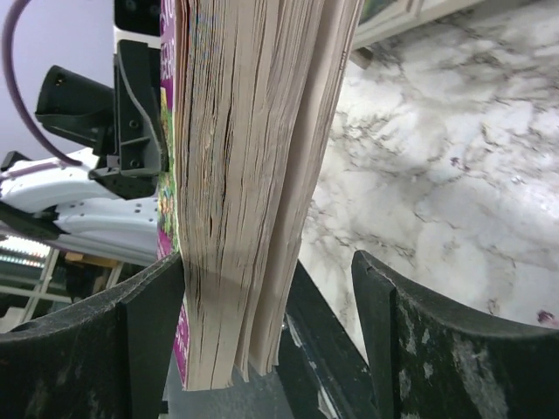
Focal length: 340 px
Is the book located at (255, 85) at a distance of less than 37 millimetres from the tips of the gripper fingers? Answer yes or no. no
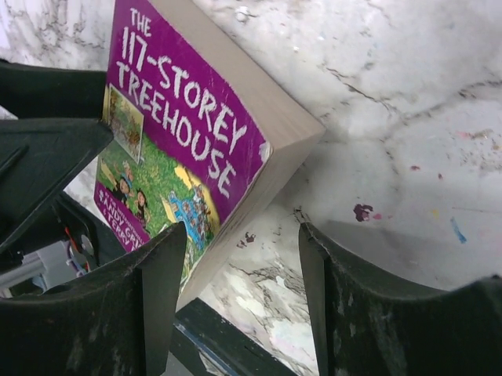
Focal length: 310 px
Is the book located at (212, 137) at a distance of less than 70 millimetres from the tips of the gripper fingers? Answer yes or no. yes
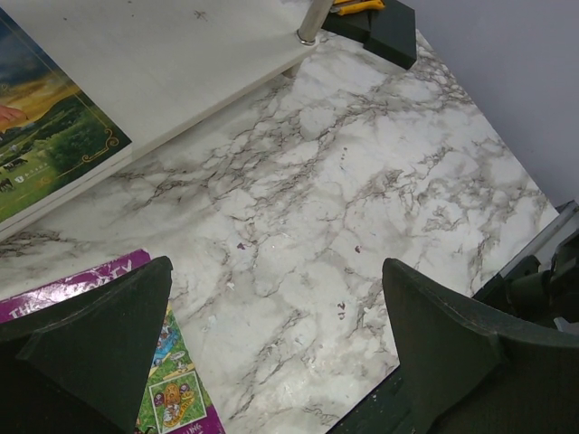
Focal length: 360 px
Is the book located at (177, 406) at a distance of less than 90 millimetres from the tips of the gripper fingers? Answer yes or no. no
